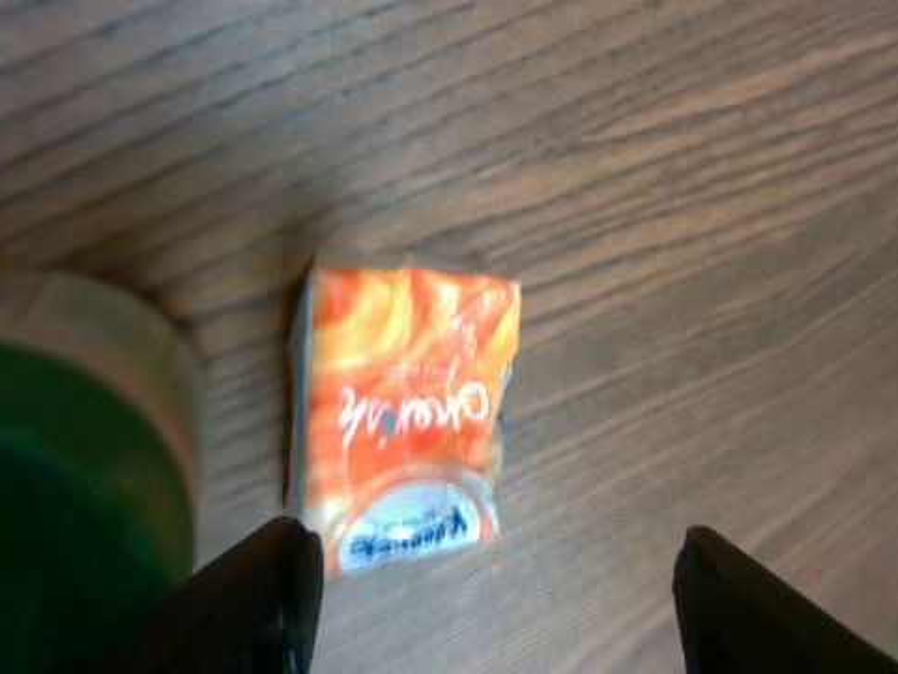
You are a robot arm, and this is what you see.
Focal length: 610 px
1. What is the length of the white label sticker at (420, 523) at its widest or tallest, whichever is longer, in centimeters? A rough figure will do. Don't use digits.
Three centimetres.
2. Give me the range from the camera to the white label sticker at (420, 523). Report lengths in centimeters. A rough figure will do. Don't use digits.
Fifteen centimetres.
